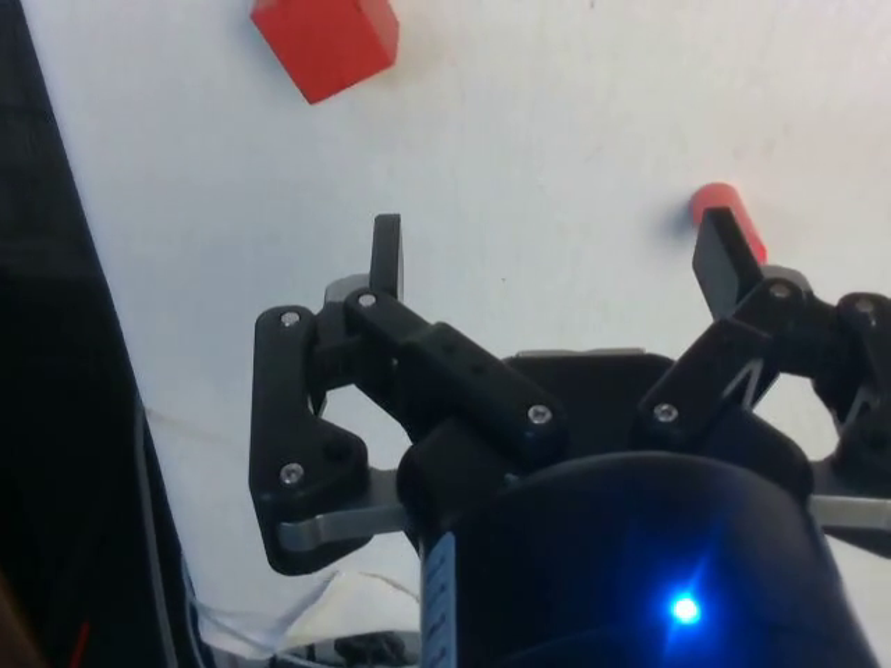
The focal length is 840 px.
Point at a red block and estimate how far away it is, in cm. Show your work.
Pixel: (325, 42)
Opposite edges: (273, 52), (397, 52)
Apparent span = 397 - 273 = 124 px
True span ≈ 5.8 cm
Distance = focal length * true span / apparent span = 840 * 5.8 / 124 = 39.3 cm
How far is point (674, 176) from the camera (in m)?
0.500
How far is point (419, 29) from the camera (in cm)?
44.6
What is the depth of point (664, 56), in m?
0.453
